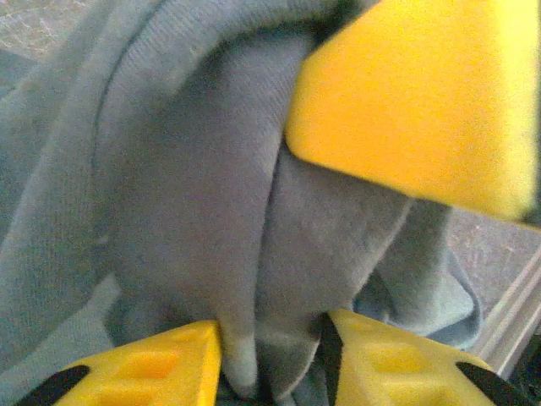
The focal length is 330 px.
Question: What is the direct line distance between the point at 341,387 and the point at 301,240, in centimeters? Tell me briefly.
Answer: ~3.1 cm

Question: How far away from the viewer does the point at 341,387 sit, in centimeters? Tell me briefly.
Answer: Maybe 6.4 cm.

Question: From the camera, how far is the point at 300,152, in centimeters? Tell me briefly.
Answer: 6.4 cm from the camera.

Question: How far off is the point at 301,240 from whoever took this picture, in centimeters? Tell me briefly.
Answer: 7.7 cm or so.

